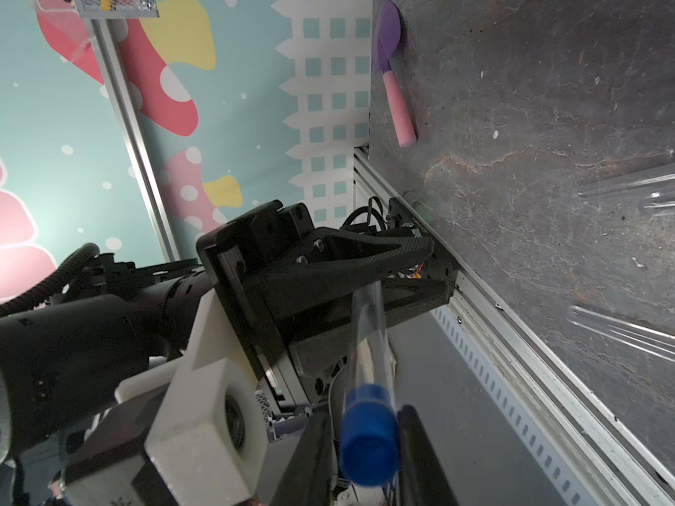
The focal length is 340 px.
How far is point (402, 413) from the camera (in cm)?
9.1
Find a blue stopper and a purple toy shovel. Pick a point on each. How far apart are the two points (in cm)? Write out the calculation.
Blue stopper: at (372, 437), depth ≈ 8.0 cm
Purple toy shovel: at (389, 18), depth ≈ 50.0 cm
Gap in the image plane ≈ 35.1 cm
Depth gap = 50.0 - 8.0 = 42.0 cm
Straight-line distance = √(gap in the image plane² + depth gap²) = √(35.1² + 42.0²) = 54.7 cm
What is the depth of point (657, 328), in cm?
23.5
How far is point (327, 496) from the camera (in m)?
0.081
